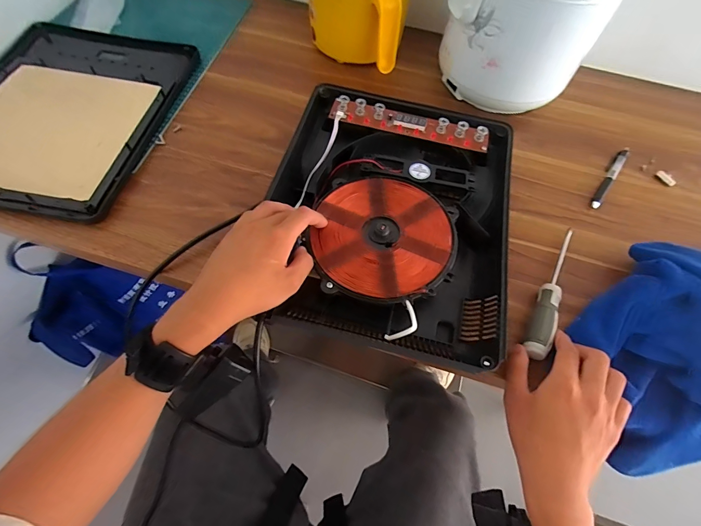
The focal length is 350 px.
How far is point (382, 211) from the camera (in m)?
0.390
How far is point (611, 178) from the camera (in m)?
0.500
